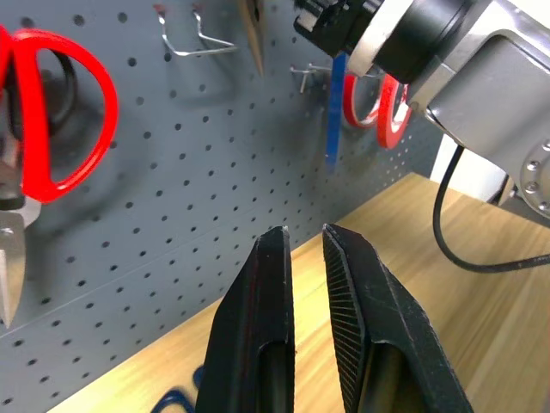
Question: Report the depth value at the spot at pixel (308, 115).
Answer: 34.4 cm

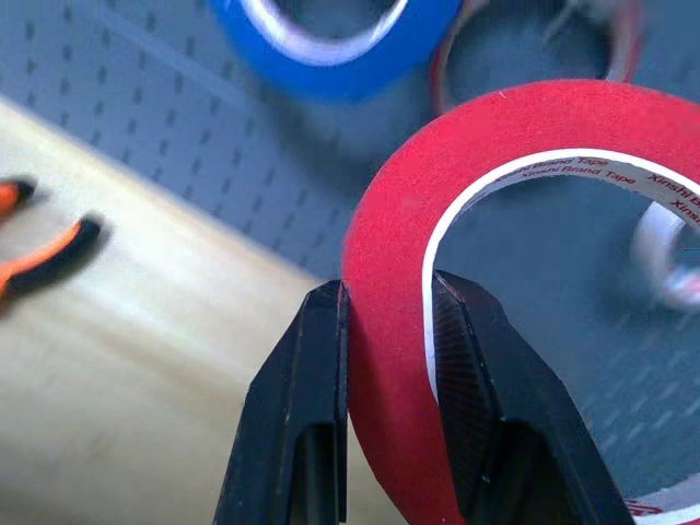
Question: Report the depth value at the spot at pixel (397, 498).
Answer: 8.1 cm

